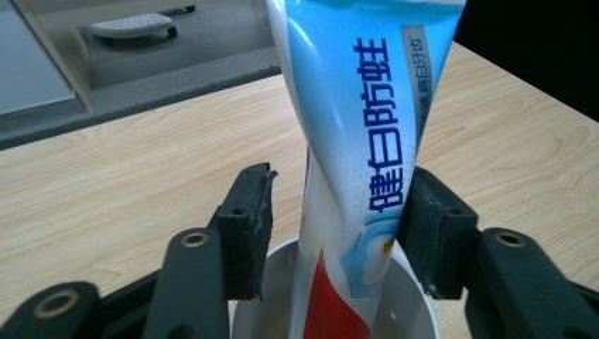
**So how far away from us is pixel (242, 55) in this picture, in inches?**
Roughly 65.4 inches

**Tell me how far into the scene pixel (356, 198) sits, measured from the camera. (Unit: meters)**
Roughly 0.068 meters

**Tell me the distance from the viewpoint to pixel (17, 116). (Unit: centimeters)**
Roughly 123.3 centimeters

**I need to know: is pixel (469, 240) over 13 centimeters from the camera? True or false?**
False

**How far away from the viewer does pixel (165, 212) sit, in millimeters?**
Roughly 258 millimeters

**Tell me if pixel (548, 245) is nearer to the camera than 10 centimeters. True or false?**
False

